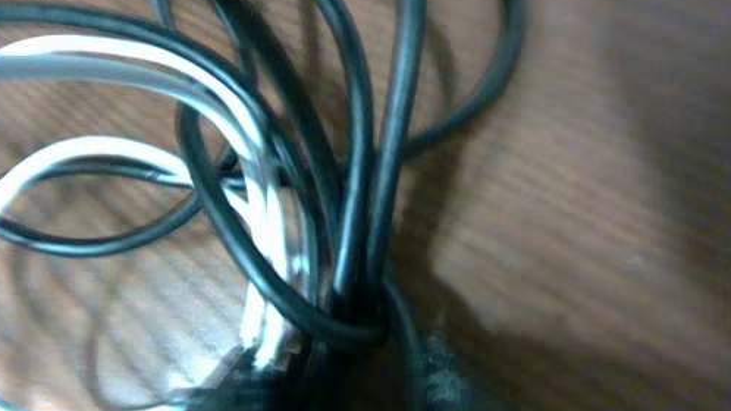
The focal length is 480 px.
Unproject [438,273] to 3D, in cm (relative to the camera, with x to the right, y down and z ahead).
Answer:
(1.6, 1.5, 10.8)

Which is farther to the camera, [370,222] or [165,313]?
[165,313]

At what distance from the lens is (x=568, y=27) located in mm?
117

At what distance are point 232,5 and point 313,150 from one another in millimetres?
67

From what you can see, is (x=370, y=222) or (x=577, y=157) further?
(x=577, y=157)

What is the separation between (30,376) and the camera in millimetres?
120

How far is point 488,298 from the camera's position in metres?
0.105

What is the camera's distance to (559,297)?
0.102 metres

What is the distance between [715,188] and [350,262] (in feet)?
0.255

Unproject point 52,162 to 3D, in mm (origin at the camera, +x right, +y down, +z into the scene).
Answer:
(-89, -12, 127)

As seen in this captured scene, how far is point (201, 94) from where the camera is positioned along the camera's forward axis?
0.302 feet

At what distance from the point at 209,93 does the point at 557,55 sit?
8.0cm

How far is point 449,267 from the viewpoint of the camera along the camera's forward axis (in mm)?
108

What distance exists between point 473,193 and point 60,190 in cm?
11.6

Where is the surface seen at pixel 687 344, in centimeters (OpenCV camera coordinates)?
(6.2, 2.7, 9.6)

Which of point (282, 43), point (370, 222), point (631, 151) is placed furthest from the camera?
point (282, 43)

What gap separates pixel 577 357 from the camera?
99 millimetres

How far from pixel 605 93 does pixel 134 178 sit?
0.394ft

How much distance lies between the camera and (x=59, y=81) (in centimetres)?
14.4

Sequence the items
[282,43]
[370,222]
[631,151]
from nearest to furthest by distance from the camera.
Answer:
1. [370,222]
2. [631,151]
3. [282,43]

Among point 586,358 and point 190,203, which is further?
point 190,203

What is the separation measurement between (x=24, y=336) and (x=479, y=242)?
12.4cm

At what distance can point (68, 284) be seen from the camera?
12.5cm
